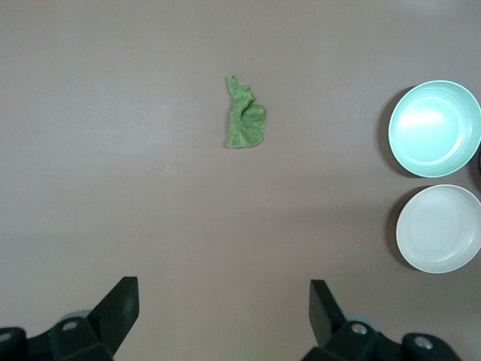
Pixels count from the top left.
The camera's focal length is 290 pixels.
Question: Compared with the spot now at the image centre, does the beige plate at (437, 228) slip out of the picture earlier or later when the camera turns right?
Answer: Later.

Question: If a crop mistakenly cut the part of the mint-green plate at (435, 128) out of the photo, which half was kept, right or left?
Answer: Left.

